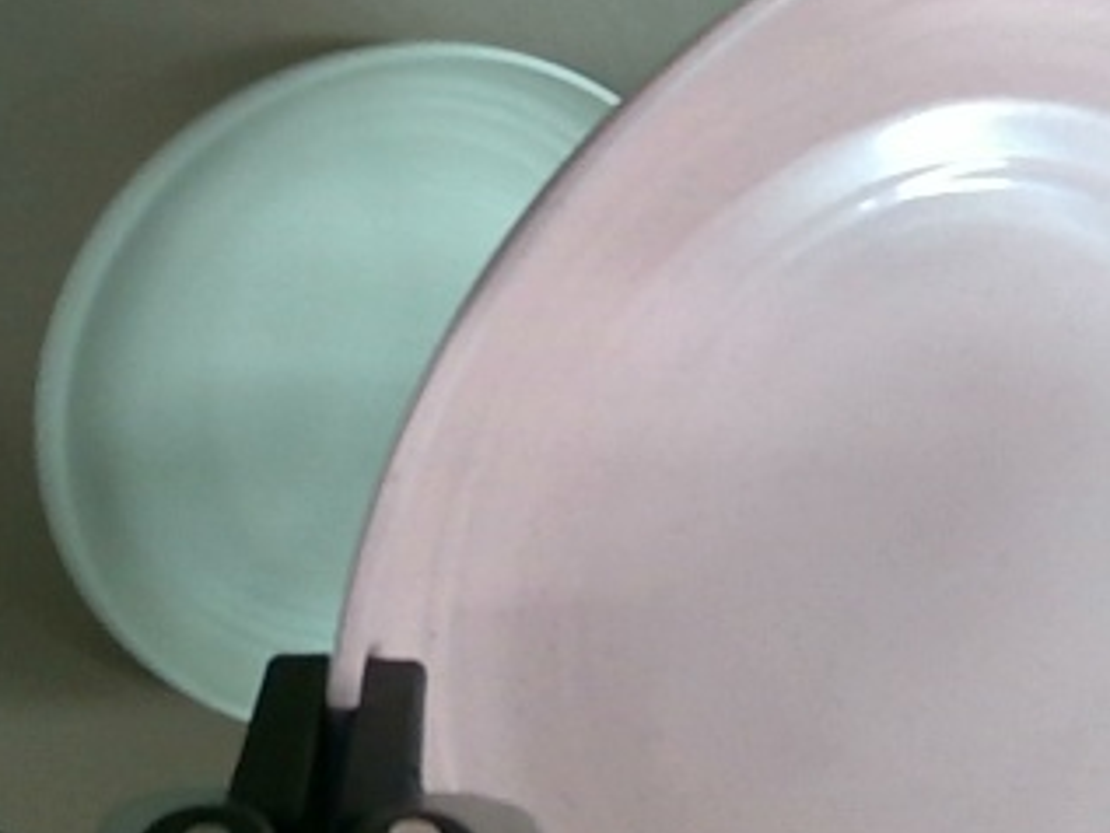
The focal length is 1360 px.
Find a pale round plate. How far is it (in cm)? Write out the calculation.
Pixel: (250, 376)
Edges: (108, 633), (417, 43)
Apparent size = √((417 - 108)² + (633 - 43)²) = 666 px
Actual size ≈ 16.8 cm
Distance from the camera = focal length · actual size / apparent size = 1360 · 16.8 / 666 = 34.3 cm
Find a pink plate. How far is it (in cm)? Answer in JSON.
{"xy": [978, 474], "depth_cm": 19.1}
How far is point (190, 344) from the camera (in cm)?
33.9
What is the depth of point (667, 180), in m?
0.160
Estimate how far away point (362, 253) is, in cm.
35.0
